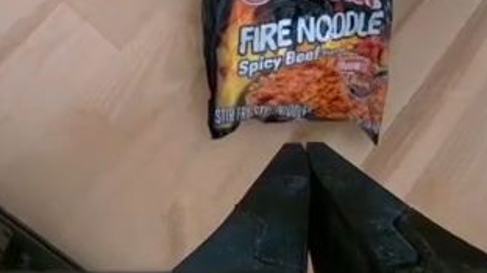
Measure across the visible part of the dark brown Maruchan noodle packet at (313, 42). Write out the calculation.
Real size ~ 12.8 cm
Edges: (204, 35), (387, 47)
Size in pixels = sqrt((387 - 204)**2 + (47 - 35)**2) = 183 px
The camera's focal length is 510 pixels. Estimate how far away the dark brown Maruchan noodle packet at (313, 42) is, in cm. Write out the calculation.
Depth = focal length * real size / size in pixels = 510 * 12.8 / 183 = 35.7 cm
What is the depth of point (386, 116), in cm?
39.0
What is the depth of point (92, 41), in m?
0.322
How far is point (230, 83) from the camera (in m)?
0.324
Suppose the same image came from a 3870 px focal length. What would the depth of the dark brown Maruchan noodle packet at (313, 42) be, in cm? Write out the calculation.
Depth = focal length * real size / size in pixels = 3870 * 12.8 / 183 = 270.7 cm
